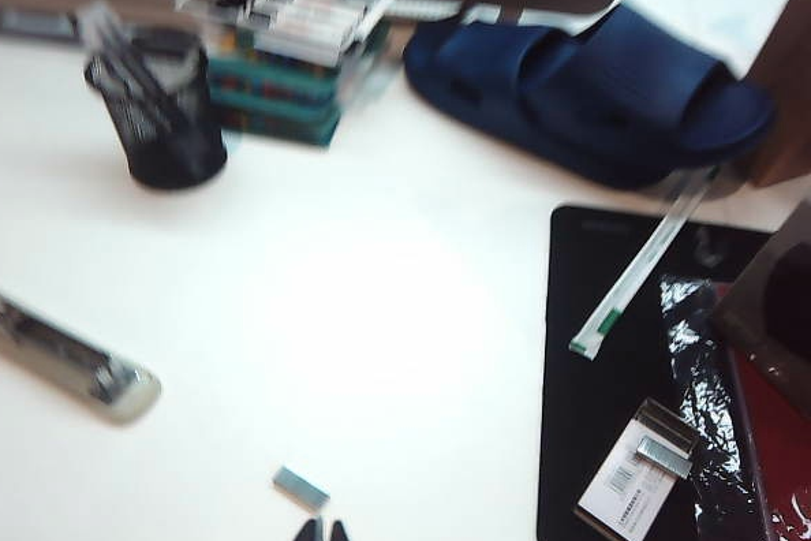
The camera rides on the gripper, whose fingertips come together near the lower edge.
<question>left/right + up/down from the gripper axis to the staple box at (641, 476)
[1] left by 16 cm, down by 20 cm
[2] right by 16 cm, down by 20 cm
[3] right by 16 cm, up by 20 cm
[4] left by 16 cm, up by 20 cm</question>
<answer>[2]</answer>
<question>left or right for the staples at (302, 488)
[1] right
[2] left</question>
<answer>[2]</answer>
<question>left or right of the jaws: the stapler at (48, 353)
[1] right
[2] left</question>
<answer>[2]</answer>
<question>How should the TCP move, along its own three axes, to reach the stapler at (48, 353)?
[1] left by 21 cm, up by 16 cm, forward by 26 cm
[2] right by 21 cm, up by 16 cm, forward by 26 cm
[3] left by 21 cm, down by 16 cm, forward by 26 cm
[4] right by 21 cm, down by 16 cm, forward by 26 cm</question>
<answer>[3]</answer>
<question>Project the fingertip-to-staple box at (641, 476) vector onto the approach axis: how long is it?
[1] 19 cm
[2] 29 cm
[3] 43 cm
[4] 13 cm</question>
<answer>[1]</answer>
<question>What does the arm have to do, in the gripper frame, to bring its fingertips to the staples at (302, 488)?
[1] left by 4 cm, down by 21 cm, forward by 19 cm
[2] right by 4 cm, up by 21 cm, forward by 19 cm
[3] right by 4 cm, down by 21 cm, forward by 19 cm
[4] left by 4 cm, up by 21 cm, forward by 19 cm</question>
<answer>[1]</answer>
